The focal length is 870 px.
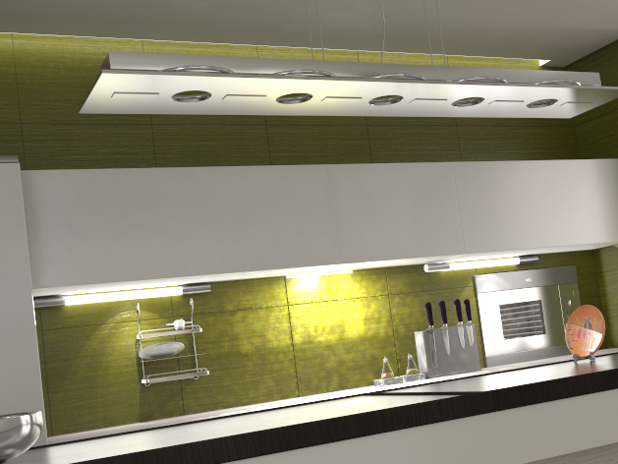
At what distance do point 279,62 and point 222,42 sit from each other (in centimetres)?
159

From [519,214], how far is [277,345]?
1308 millimetres

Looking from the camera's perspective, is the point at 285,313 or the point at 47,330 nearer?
the point at 47,330

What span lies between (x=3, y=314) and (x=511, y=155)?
8.85ft

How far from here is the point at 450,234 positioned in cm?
394

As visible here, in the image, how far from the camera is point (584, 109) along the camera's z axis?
2945mm

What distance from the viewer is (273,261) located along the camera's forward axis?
11.7ft

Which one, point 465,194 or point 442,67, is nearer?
point 442,67

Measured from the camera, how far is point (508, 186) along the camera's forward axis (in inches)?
162

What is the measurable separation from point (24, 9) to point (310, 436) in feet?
7.16

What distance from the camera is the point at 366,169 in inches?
150

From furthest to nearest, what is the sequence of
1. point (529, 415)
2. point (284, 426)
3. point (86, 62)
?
point (86, 62), point (529, 415), point (284, 426)

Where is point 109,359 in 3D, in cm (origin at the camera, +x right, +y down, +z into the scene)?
(-80, 52, 358)

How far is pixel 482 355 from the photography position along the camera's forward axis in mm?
4291

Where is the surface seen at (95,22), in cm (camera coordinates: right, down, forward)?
(-83, -82, 354)

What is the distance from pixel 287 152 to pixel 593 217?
62.0 inches

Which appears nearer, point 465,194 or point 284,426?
point 284,426

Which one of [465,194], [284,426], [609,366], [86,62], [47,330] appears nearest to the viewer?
[284,426]

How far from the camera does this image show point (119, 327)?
11.9 feet

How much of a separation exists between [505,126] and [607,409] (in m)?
2.54

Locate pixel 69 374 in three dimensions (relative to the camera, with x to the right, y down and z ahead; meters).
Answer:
(-0.94, 0.56, 3.51)

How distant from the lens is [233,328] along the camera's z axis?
3807 mm

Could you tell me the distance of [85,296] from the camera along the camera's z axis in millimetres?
3556
